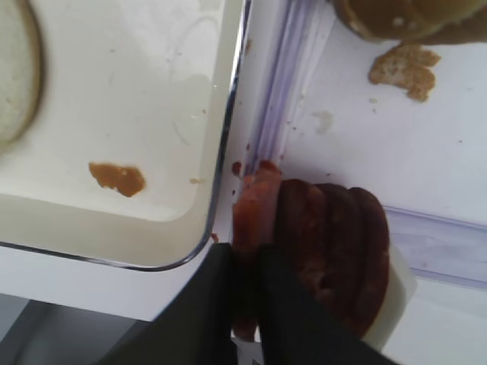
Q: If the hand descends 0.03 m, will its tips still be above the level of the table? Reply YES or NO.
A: YES.
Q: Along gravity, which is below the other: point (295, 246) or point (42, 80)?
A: It's point (42, 80).
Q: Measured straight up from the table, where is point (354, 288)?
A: It's 0.056 m up.
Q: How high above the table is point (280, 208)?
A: Its height is 0.041 m.
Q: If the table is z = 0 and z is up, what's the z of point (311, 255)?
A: It's 0.054 m up.
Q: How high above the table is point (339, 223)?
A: It's 0.045 m up.
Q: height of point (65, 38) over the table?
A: It's 0.000 m up.
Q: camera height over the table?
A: The camera is at 0.154 m.
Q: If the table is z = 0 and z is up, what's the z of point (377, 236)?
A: It's 0.045 m up.
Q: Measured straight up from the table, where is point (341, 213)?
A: It's 0.042 m up.
